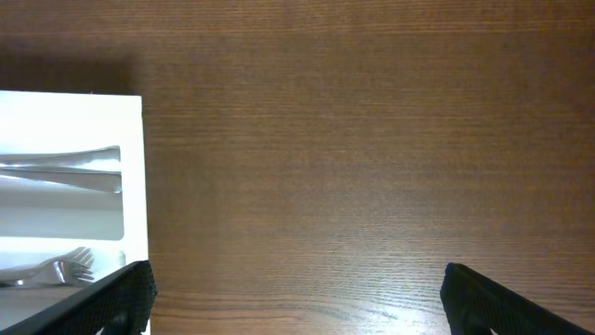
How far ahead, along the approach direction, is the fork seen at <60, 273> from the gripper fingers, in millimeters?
146 millimeters along the approach axis.
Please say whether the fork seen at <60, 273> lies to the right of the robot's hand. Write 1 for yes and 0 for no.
0
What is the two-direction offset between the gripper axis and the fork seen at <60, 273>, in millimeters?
It's 227 millimeters left and 143 millimeters down.
